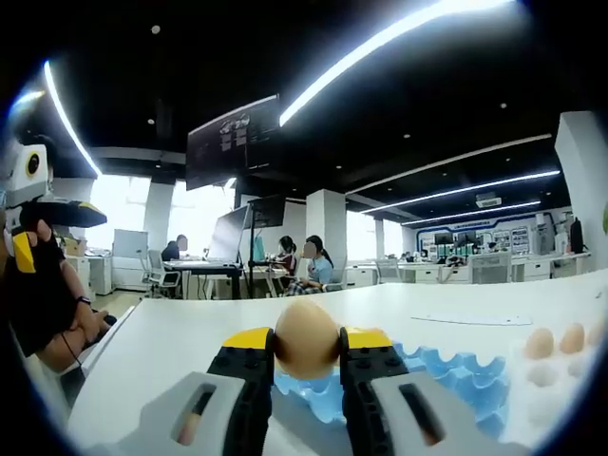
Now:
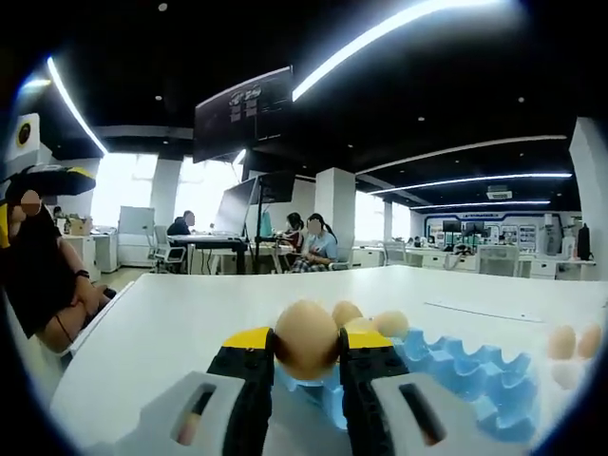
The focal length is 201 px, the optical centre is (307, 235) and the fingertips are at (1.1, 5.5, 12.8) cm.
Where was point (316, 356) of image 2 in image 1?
[316, 358]
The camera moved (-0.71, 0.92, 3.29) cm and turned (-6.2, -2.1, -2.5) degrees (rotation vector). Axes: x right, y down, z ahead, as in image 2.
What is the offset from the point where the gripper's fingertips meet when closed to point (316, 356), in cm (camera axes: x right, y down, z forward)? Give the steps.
In image 1: (316, 358)
Lens distortion: too large to triangulate
Estimated depth ≈ 9.2 cm
Right of the camera ≈ 0.5 cm
Down from the camera ≈ 6.4 cm
From the fingertips = (right, down, depth) − fingertips = (0.5, 6.4, 9.2) − (1.1, 5.5, 12.8) = (-0.6, 0.9, -3.6) cm
Between the fingers? maybe
